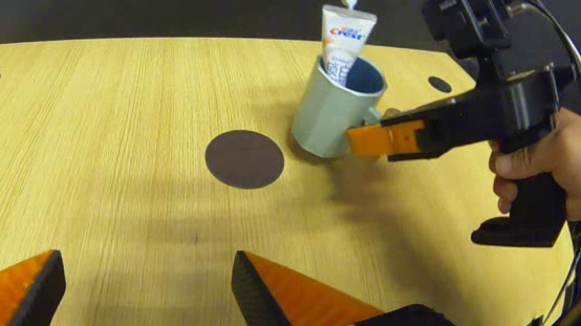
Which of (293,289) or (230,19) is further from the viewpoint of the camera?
(230,19)

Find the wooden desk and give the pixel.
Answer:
[108, 151]

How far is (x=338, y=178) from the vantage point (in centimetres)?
35.1

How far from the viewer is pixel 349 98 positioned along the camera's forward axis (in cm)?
28.5

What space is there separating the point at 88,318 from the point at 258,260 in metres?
0.154

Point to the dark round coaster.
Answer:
(244,157)

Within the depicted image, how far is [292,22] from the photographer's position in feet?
1.716

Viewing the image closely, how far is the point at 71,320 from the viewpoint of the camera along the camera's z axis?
0.184 meters

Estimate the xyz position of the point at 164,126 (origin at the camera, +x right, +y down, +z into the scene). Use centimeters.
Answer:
(-13.2, -4.3, 33.2)

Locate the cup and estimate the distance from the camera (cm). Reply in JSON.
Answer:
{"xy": [329, 110], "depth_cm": 30.2}

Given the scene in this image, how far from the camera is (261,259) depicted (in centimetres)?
14.6

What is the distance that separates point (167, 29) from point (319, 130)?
328 millimetres

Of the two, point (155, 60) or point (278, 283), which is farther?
point (155, 60)

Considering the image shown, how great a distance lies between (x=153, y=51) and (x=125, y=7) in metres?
0.094

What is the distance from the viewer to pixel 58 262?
0.368 feet

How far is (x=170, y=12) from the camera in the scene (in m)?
0.437

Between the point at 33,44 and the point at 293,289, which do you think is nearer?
the point at 293,289

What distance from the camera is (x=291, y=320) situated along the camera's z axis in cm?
10.2

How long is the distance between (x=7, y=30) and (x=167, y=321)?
54.0 centimetres

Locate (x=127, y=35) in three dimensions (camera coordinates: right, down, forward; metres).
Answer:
(-0.249, -0.233, 0.449)
